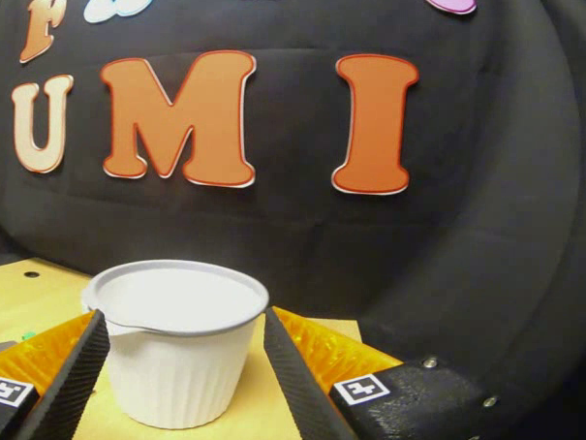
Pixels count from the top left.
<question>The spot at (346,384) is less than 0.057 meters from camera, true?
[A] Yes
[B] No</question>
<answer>B</answer>
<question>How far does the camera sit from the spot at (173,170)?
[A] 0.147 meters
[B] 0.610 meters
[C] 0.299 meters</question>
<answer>B</answer>
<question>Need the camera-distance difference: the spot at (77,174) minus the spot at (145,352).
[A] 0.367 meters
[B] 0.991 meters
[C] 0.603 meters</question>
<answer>A</answer>
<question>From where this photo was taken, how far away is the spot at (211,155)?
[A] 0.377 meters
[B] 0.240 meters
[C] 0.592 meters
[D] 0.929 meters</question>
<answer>C</answer>
